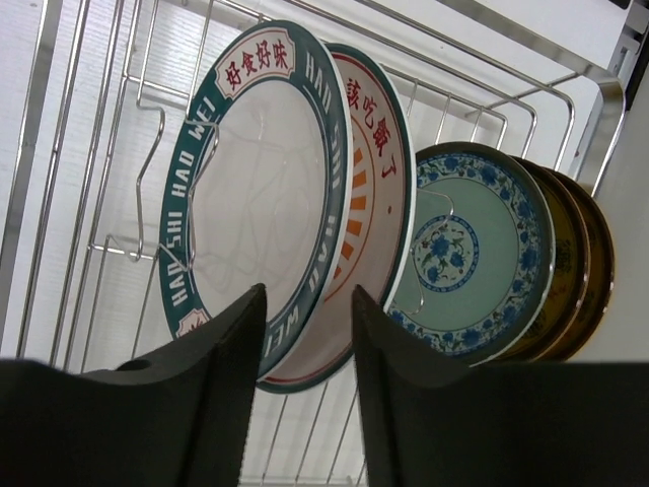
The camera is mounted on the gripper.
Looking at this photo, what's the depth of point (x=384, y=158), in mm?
168 mm
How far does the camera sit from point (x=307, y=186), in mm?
176 mm
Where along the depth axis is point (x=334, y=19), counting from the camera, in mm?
273 mm
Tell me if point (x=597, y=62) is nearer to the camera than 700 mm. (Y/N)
Y
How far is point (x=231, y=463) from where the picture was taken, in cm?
9.3 cm
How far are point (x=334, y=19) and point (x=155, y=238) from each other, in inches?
7.9 in
